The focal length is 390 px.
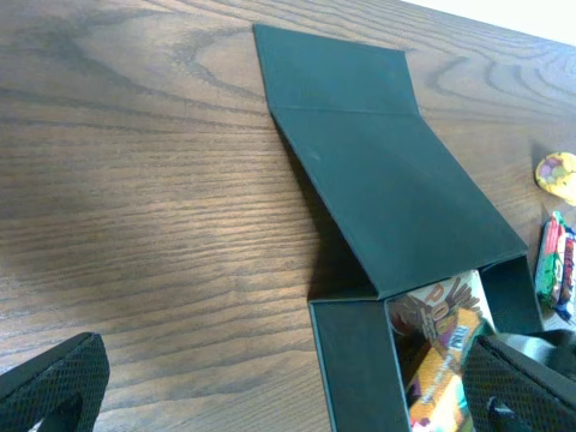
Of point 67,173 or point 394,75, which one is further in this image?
point 394,75

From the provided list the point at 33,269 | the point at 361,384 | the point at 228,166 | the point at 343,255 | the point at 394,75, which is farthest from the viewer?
the point at 394,75

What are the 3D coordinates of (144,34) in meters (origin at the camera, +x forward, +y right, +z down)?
(0.282, -0.105, -0.133)

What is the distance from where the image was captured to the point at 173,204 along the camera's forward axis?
27.0cm

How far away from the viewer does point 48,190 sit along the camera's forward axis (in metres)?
0.23

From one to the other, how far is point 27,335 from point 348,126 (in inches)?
11.35

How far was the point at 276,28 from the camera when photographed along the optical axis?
351mm

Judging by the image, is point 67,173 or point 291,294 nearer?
point 67,173

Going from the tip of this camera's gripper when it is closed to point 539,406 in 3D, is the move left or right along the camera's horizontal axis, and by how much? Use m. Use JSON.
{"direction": "right", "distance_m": 0.047}

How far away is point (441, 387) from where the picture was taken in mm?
277

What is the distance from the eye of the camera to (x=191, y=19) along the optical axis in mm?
306

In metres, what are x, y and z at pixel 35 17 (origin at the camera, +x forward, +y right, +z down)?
(0.244, -0.161, -0.127)

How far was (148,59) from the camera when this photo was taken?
0.28 metres

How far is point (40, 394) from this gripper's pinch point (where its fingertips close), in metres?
0.05

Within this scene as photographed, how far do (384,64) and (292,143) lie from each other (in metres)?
0.19

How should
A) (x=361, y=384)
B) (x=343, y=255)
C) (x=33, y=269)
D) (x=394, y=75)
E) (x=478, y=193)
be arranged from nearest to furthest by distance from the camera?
(x=33, y=269), (x=361, y=384), (x=343, y=255), (x=478, y=193), (x=394, y=75)

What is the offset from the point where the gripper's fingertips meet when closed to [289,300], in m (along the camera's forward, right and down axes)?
(0.211, 0.003, 0.033)

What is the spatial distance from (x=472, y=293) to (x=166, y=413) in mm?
239

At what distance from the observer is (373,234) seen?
27.9cm

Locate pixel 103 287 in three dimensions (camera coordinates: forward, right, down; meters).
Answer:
(0.237, -0.113, 0.044)

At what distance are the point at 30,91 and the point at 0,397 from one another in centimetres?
23.1

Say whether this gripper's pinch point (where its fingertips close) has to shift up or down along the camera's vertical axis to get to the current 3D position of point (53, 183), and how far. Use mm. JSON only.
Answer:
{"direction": "up", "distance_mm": 54}

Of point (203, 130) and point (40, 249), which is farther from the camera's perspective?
point (203, 130)

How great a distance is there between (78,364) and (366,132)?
0.32 m

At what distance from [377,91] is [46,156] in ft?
1.03

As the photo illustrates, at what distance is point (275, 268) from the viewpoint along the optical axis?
0.30 metres

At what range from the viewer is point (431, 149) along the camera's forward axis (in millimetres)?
395
